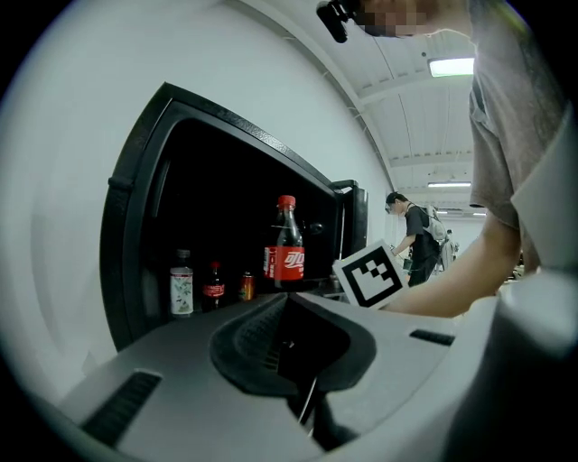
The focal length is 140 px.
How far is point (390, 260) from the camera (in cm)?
12.5
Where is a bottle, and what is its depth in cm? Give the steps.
Position in the image: (284, 262)
Edges: (267, 242), (302, 242)
Size in pixels = 302 - 267 = 35 px
Real size ~ 5.0 cm
Depth = focal length * real size / size in pixels = 140 * 5.0 / 35 = 20.0 cm
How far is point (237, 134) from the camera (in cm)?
12.7
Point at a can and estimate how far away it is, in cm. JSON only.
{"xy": [247, 280], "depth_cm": 42.0}
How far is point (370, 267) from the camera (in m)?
0.128
